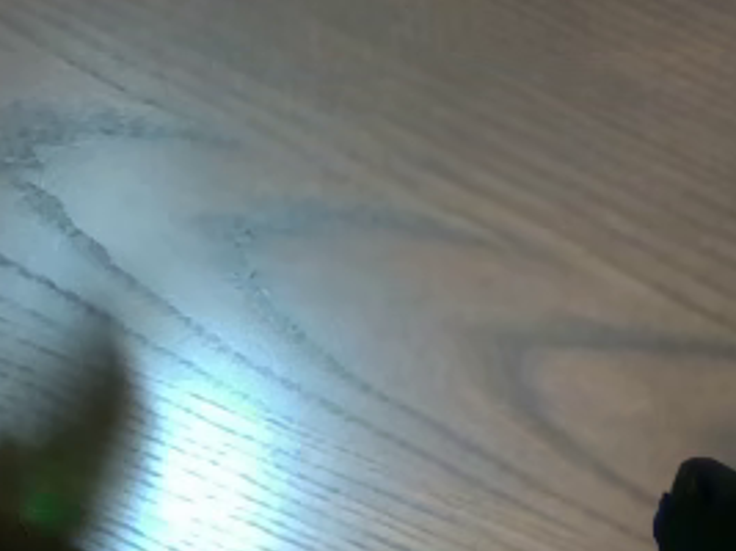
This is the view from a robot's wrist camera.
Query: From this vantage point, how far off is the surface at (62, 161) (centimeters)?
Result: 32.1
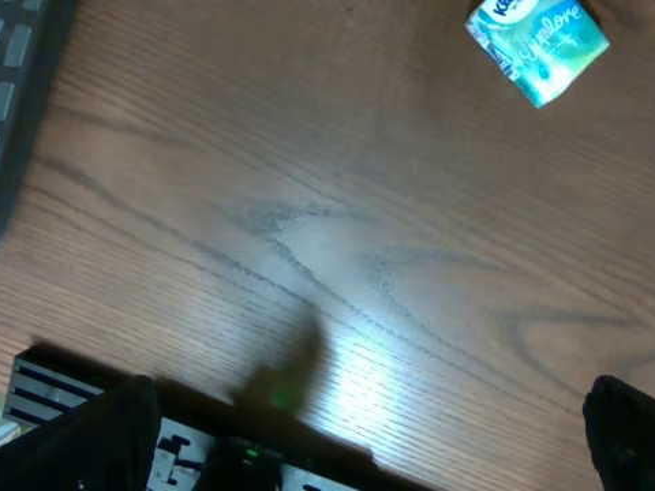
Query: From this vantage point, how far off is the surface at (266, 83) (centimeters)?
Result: 32.3
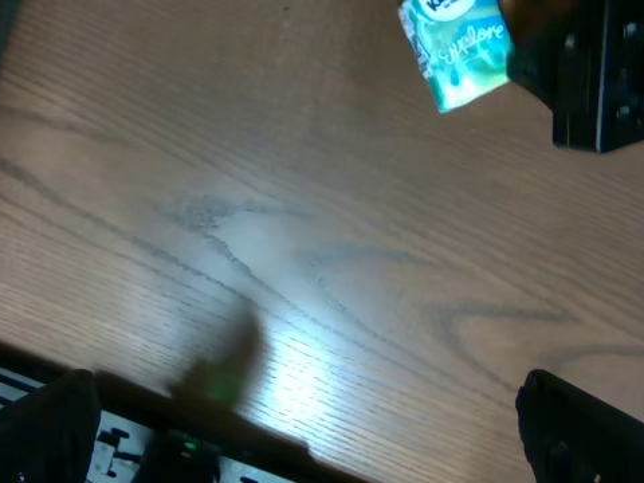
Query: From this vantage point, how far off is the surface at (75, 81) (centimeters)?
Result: 31.4
